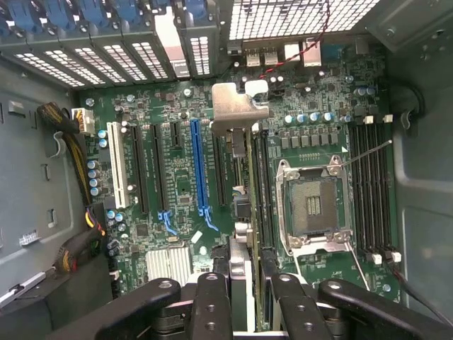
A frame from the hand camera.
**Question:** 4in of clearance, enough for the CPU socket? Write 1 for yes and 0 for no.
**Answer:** 1

